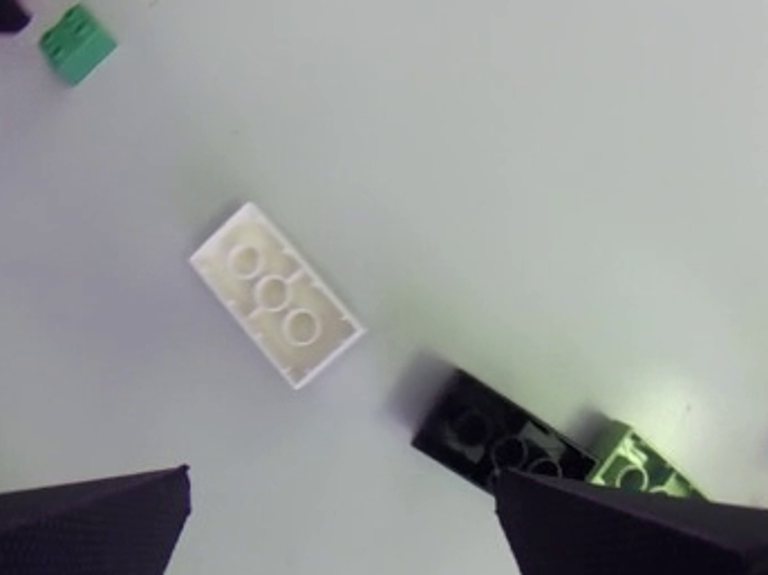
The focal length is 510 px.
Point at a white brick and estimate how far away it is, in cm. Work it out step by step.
Location: (276, 294)
Endpoints: (215, 228), (331, 361)
Size in pixels = sqrt((331 - 215)^2 + (361 - 228)^2) = 176 px
Real size: about 7.2 cm
Distance from the camera = focal length * real size / size in pixels = 510 * 7.2 / 176 = 20.9 cm
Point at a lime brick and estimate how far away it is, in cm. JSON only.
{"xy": [637, 459], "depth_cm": 16.5}
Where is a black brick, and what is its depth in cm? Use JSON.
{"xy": [504, 439], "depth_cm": 17.0}
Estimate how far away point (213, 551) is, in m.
0.208
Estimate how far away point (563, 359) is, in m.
0.187
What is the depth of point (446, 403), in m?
0.173
